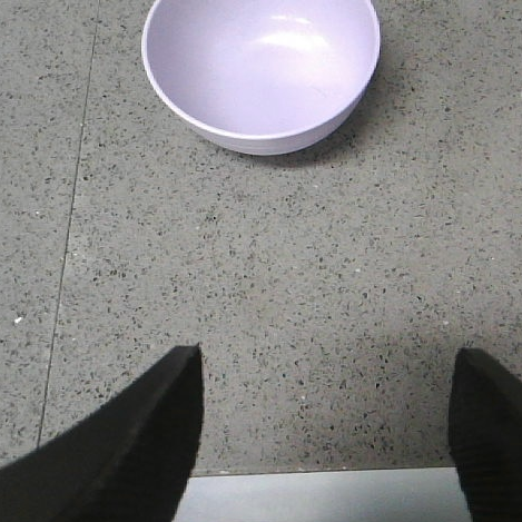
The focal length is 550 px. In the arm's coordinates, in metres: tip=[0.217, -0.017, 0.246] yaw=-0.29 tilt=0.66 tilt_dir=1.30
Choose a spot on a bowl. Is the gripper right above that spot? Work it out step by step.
Bowl: at (263, 77)
Spot straight below the gripper: (329, 404)
Offset right in the image ≈ -0.046 m
Offset up in the image ≈ 0.204 m
Image right, in the arm's axes = (cos(yaw), sin(yaw)) = (cos(-0.29), sin(-0.29)) = (0.958, -0.286)
Image up, in the arm's axes = (-sin(yaw), cos(yaw)) = (0.286, 0.958)
Move = offset right · image right + offset up · image up = -0.046 · (0.958, -0.286) + 0.204 · (0.286, 0.958) = (0.014, 0.209) m
New position = tip + move = (0.217, -0.017) + (0.014, 0.209) = (0.231, 0.192) m
Distance to move = √(0.014² + 0.209²) = 0.209 m
Lined up (within 0.02 m)? 0.209 ≥ 0.02, so no
